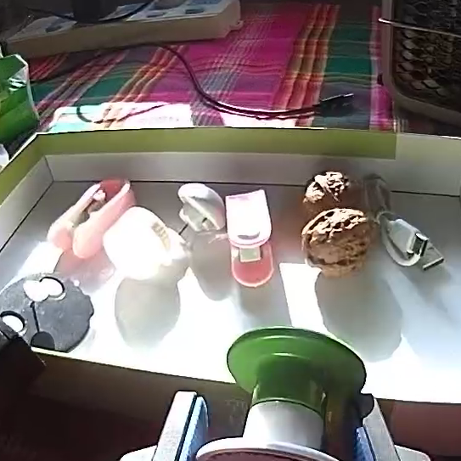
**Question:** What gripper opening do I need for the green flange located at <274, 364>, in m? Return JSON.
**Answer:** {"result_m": 0.015}

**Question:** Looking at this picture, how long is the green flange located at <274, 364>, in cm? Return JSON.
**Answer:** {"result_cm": 3.1}

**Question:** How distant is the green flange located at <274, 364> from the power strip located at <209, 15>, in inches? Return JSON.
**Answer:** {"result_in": 16.7}

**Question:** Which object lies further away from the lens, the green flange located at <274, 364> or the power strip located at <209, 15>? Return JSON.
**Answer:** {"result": "power strip"}

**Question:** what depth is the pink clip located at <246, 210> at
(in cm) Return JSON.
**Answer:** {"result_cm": 22.3}

